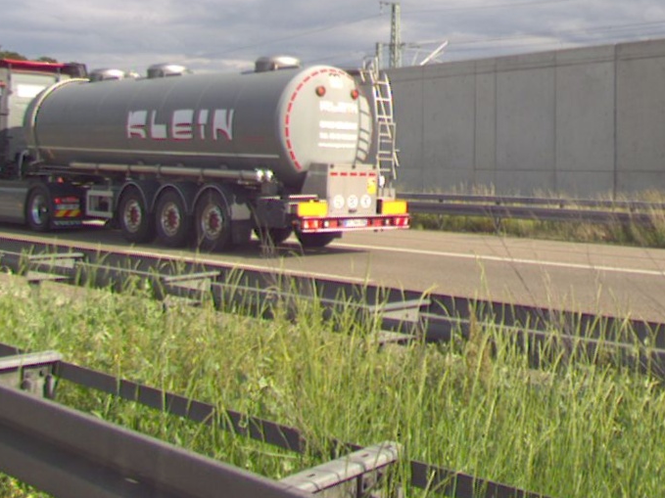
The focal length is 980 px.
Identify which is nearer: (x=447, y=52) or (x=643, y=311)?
(x=643, y=311)

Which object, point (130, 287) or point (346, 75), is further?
point (346, 75)

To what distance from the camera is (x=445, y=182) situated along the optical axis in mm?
14681

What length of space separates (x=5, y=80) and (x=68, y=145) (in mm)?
2144

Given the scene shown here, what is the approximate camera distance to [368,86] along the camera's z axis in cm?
1461

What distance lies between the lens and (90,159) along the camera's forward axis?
21.0 meters

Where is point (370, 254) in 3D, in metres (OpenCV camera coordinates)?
(0.69, 0.09, 17.60)

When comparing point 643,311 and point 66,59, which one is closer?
point 643,311

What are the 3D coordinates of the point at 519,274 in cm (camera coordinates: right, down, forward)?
(270, 37, 1401)

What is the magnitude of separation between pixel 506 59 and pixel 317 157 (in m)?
16.6

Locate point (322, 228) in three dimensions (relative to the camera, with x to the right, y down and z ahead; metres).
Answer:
(-0.13, -0.32, 15.26)

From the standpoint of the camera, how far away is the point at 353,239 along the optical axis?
1773 cm

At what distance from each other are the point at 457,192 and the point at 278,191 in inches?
206

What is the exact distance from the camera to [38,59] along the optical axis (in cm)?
2283

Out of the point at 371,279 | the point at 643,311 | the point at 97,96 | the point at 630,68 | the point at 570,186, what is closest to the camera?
the point at 643,311

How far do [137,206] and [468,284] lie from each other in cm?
951

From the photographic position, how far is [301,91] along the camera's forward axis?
51.9 ft

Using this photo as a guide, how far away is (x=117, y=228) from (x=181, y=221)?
1377mm

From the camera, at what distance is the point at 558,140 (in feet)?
95.6

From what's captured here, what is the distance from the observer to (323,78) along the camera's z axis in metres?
15.5

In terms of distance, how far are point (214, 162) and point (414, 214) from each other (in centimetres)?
485

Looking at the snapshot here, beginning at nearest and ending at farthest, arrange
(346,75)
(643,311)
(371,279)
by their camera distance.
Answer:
(643,311) → (371,279) → (346,75)

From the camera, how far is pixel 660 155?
26.5 m
